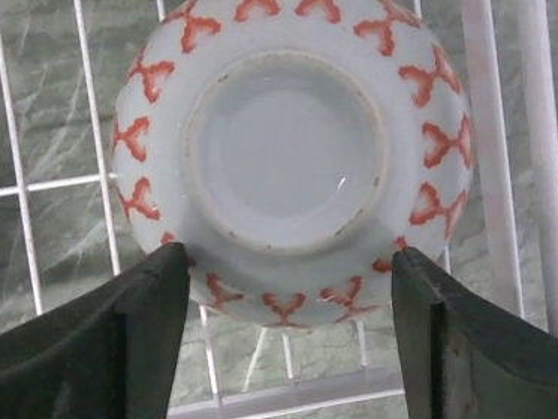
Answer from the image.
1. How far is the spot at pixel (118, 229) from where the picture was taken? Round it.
approximately 24 cm
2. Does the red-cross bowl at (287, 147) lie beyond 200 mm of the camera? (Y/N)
N
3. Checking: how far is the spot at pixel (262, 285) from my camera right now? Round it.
approximately 15 cm
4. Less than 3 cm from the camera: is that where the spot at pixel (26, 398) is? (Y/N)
N
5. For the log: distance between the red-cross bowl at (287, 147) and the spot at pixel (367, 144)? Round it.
approximately 2 cm
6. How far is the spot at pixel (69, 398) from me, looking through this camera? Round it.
approximately 8 cm
